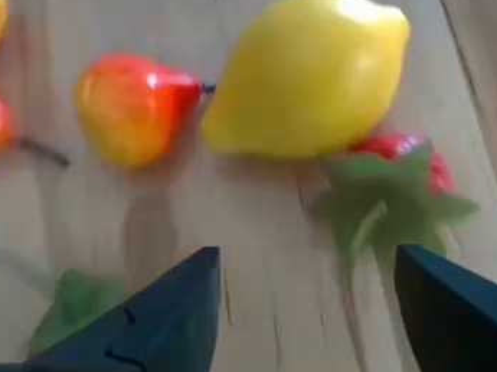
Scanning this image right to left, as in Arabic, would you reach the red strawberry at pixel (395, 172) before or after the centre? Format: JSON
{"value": "before"}
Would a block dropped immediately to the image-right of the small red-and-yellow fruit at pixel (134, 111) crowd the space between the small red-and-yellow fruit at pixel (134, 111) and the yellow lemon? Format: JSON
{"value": "yes"}
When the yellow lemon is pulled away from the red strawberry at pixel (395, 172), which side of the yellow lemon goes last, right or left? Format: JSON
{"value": "right"}
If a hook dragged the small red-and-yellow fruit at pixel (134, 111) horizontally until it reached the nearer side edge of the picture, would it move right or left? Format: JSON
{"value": "left"}
